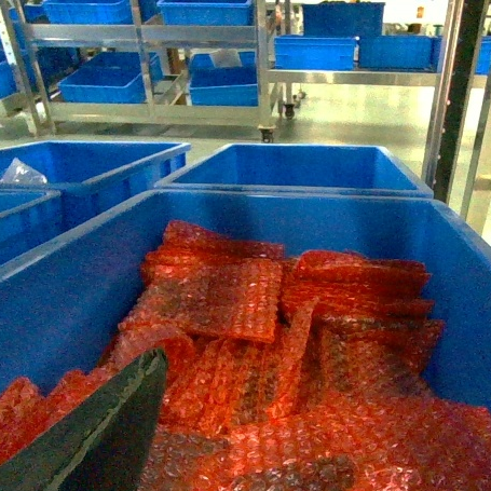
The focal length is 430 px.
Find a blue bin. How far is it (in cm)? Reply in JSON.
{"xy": [262, 167], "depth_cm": 95.9}
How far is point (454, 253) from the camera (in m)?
0.385
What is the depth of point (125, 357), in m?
0.328
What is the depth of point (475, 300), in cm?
32.7
